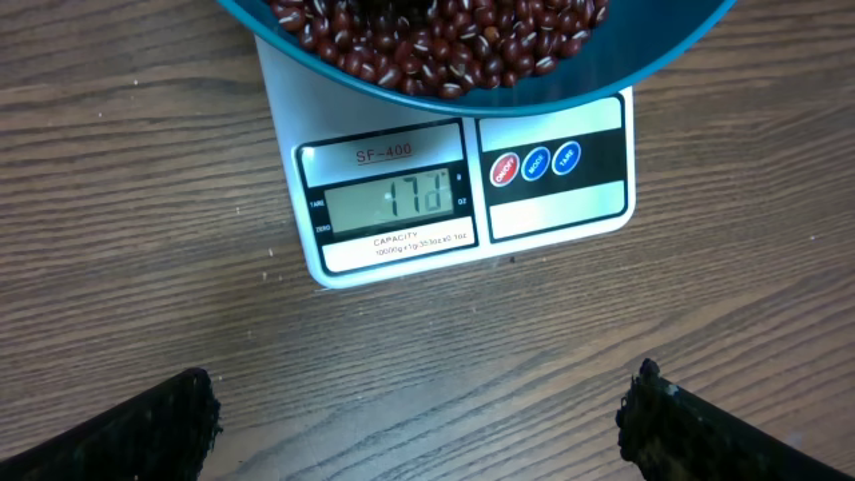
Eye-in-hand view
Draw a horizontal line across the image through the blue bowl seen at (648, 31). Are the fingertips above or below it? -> below
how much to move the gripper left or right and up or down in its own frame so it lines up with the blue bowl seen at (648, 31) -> right by 6.2 centimetres, up by 7.2 centimetres
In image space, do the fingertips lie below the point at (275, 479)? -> no
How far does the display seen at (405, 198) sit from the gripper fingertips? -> 10.3 centimetres
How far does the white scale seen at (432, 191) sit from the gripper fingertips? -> 10.5 centimetres
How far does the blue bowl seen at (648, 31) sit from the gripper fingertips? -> 11.5 centimetres
